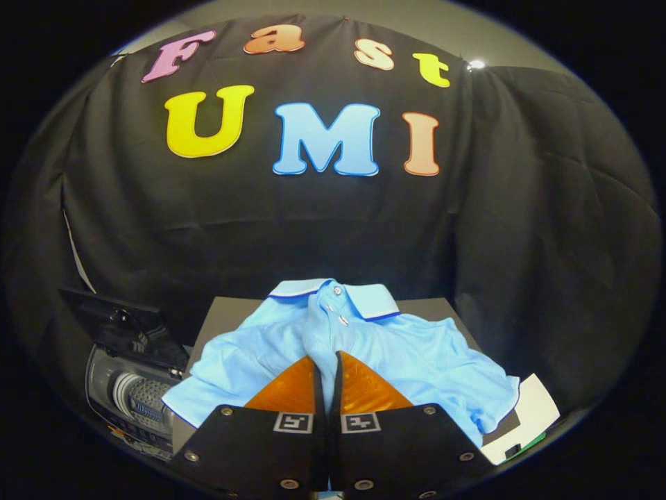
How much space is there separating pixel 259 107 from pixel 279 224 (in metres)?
0.483

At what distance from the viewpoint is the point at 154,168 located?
1.800 feet

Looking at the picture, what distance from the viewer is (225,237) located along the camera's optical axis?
0.728 metres

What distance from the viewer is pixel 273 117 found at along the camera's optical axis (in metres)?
0.607

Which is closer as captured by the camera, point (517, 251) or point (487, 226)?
point (517, 251)

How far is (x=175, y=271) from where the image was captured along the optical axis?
710 millimetres

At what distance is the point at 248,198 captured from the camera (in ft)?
2.300

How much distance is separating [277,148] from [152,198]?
1.581 feet

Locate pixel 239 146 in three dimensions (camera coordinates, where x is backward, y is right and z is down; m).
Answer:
(-0.622, -0.300, -0.389)

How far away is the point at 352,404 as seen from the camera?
7.5 centimetres

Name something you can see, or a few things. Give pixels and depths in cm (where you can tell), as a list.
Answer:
- light-blue cotton polo shirt (370, 346)
- dark counter (432, 306): 33.4 cm
- open grey washing machine (134, 402)

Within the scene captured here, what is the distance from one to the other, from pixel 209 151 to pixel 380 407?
2.662 ft

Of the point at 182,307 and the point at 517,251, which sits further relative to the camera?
the point at 182,307

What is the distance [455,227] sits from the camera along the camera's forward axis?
900mm

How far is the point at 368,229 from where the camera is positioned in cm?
85.3

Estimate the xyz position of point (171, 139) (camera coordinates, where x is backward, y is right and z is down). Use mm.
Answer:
(-530, -544, -436)

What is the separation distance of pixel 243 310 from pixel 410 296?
918 mm
